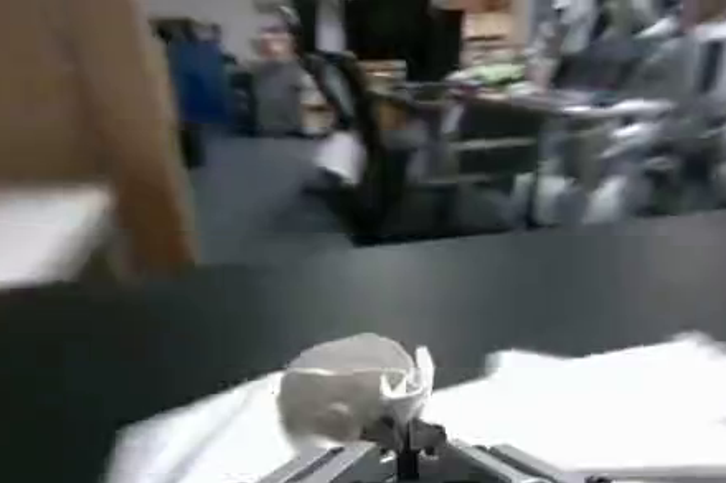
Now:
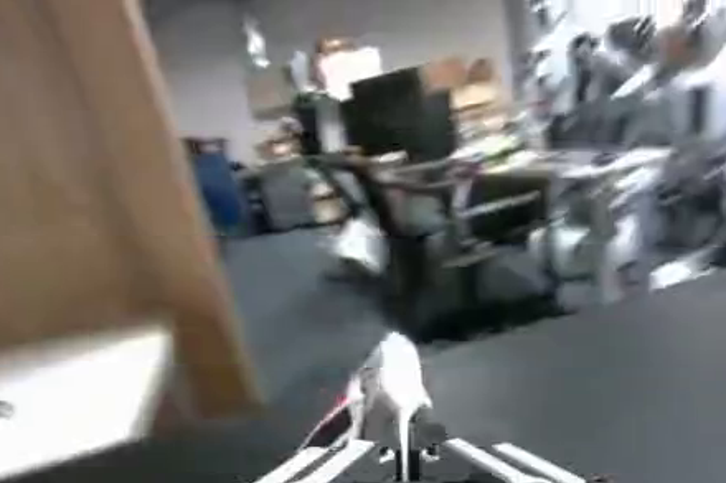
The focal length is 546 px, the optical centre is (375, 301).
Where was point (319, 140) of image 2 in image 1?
[315, 38]
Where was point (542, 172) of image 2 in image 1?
[538, 103]
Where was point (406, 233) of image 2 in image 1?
[389, 147]
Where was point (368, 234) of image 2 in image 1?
[352, 148]
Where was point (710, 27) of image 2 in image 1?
out of view
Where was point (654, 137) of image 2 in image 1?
[659, 89]
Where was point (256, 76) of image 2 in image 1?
out of view
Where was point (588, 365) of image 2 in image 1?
[535, 274]
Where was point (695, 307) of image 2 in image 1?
[659, 237]
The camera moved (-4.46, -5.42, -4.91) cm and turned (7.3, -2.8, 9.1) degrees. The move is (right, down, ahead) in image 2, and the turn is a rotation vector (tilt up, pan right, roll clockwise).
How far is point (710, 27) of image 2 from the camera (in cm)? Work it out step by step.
In image 1: out of view, so can't triangulate
Depth ≈ 184.2 cm
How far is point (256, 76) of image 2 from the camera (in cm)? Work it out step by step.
In image 1: out of view, so can't triangulate
Depth ≈ 641.5 cm
